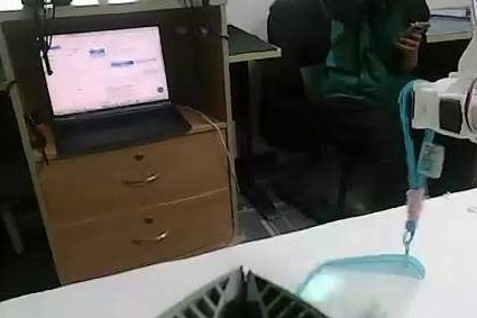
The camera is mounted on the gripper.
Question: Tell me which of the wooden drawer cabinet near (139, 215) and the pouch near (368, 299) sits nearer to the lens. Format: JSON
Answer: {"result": "pouch"}

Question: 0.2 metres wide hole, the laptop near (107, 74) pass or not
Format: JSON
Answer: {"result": false}

